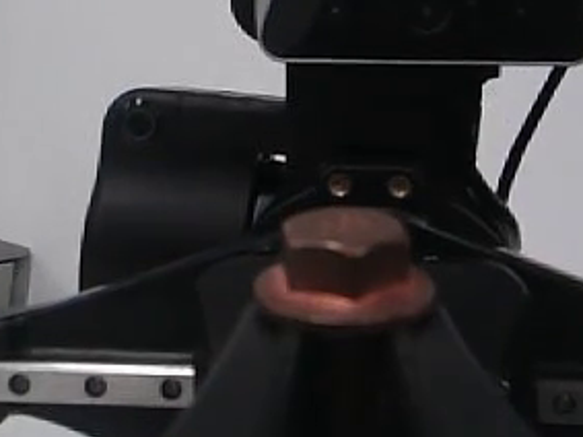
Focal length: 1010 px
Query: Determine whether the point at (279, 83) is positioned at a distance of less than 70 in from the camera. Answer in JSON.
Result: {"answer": true}
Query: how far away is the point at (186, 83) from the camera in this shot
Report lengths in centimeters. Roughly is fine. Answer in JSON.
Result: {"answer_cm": 81}
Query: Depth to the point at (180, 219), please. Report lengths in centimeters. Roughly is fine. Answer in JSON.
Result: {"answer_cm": 25}
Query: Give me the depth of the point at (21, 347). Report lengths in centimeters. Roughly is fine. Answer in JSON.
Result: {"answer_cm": 20}
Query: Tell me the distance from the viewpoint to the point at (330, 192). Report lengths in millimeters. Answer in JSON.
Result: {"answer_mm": 216}
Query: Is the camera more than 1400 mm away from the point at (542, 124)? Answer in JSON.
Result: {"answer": false}
